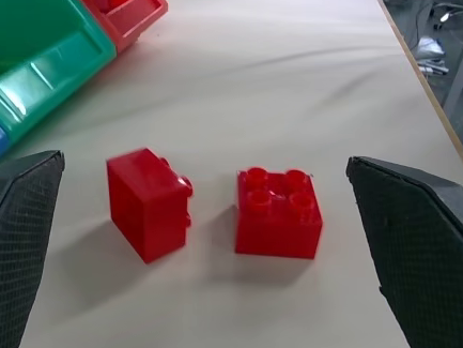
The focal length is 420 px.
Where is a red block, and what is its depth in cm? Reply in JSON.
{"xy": [280, 221], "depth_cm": 16.0}
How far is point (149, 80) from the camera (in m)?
0.310
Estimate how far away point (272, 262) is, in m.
0.165
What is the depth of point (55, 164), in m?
0.094
